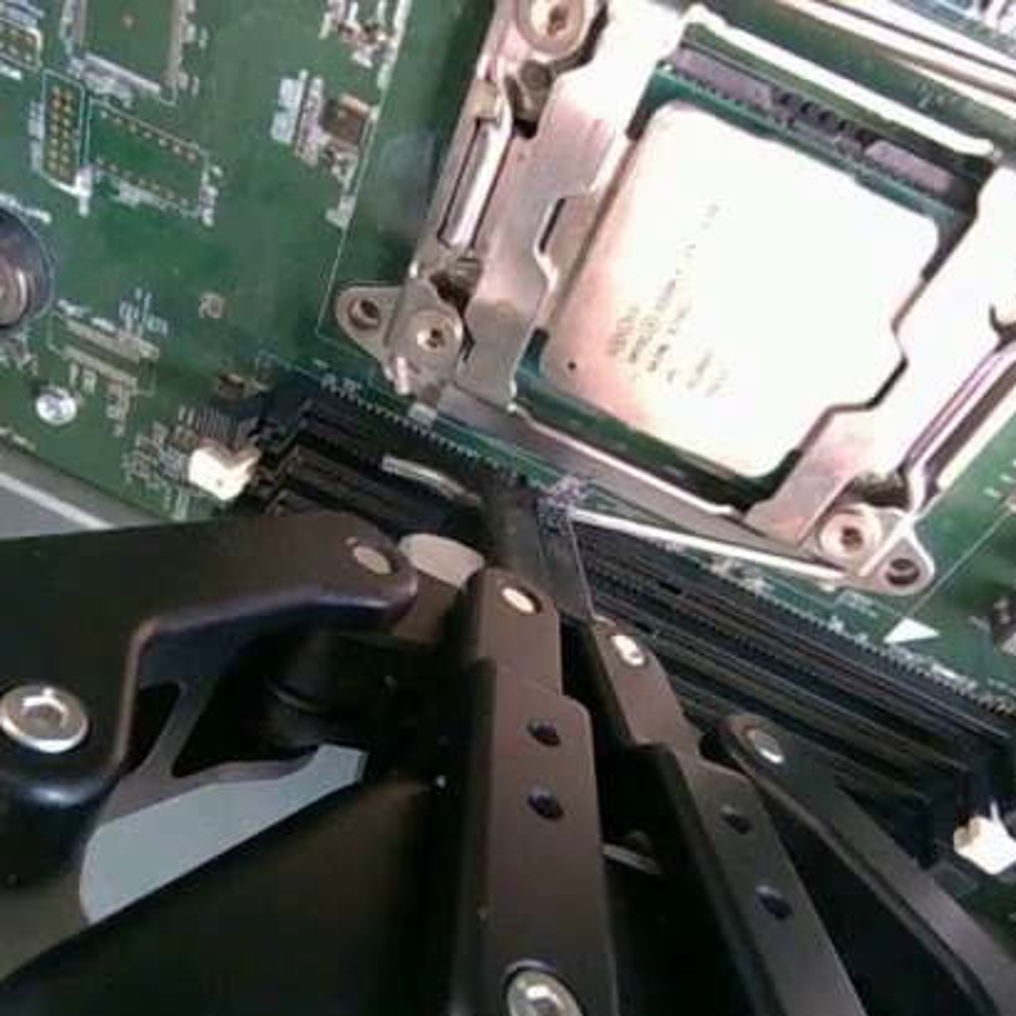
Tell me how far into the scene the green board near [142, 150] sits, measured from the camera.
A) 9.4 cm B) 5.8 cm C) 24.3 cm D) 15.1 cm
D)
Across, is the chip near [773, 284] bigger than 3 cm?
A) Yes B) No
A)
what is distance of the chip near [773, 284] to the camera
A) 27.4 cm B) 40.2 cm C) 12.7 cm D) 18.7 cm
C)
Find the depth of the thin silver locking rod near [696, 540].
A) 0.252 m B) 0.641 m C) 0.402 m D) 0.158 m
D)
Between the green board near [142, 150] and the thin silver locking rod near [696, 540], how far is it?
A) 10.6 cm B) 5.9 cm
A)
